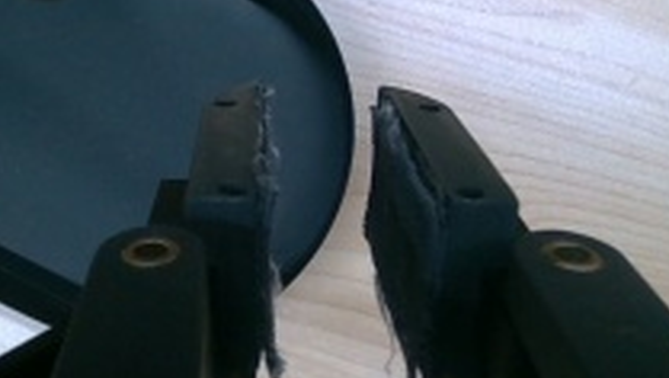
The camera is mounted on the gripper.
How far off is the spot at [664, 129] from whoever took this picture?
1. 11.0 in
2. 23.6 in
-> 1.
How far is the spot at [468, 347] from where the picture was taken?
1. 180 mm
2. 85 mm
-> 2.
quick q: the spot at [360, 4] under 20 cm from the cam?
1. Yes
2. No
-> 2.
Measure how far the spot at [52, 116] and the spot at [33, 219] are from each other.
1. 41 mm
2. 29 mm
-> 1.
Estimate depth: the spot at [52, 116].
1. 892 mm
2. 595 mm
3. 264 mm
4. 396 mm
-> 3.
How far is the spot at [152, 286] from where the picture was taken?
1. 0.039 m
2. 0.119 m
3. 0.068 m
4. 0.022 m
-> 3.
